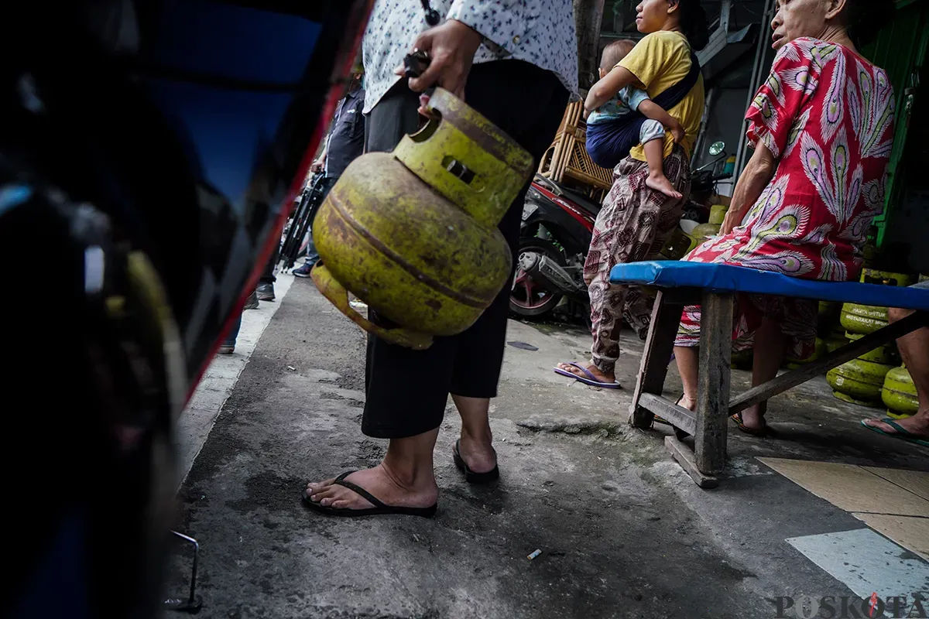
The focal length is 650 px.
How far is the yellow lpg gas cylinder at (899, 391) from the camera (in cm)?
322.3
